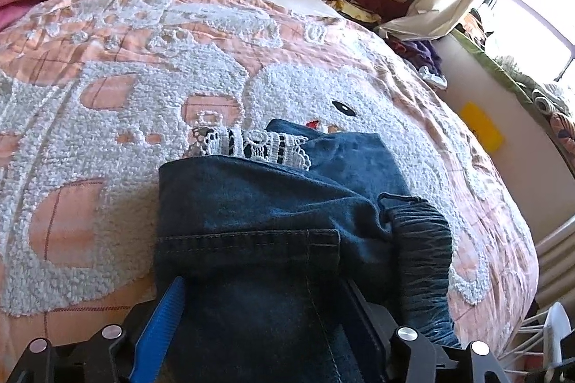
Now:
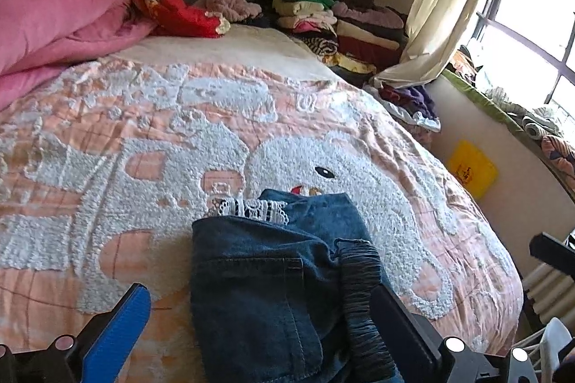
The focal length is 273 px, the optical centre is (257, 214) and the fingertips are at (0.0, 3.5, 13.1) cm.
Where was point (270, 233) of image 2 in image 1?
[285, 185]
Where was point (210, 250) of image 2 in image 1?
[185, 217]
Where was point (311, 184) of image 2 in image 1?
[330, 120]
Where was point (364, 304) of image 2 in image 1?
[429, 296]
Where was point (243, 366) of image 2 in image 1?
out of view
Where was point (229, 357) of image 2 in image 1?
out of view
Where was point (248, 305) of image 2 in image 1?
[251, 310]
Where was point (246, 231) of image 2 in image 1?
[245, 182]
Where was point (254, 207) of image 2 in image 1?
[259, 141]
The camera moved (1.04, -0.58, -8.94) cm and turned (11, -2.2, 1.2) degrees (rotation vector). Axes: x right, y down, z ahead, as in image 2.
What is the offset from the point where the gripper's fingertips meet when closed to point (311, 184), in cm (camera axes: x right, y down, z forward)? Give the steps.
In image 1: (330, 120)
Lens distortion: too large to triangulate
Estimated depth ≈ 35.6 cm
Right of the camera ≈ 7.2 cm
Down from the camera ≈ -3.9 cm
From the fingertips = (right, down, depth) − fingertips = (7.2, -3.9, 35.6) − (0.0, 3.5, 13.1) = (7.2, -7.4, 22.5) cm
Is that point where the fingertips would close? no
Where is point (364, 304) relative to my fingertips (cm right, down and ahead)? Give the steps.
In image 1: (429, 296)
Lens distortion: too large to triangulate
Estimated depth ≈ 18.3 cm
Right of the camera ≈ 7.9 cm
Down from the camera ≈ 6.7 cm
From the fingertips = (right, down, depth) − fingertips = (7.9, 6.7, 18.3) − (0.0, 3.5, 13.1) = (7.9, 3.2, 5.2) cm
Is that point where the fingertips would close? no
